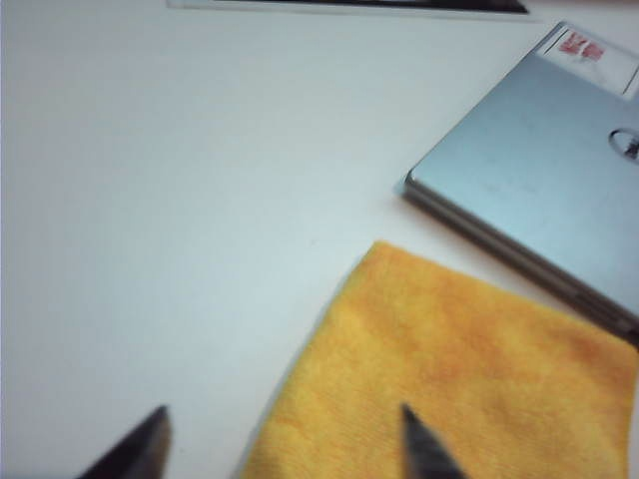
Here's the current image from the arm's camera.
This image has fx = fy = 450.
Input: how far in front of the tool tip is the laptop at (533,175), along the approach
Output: Approximately 9 in
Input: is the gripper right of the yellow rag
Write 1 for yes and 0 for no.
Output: 0
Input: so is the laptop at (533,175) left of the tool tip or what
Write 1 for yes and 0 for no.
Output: 0
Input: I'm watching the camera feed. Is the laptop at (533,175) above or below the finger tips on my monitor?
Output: Above
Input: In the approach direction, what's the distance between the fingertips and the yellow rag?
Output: Approximately 4 in
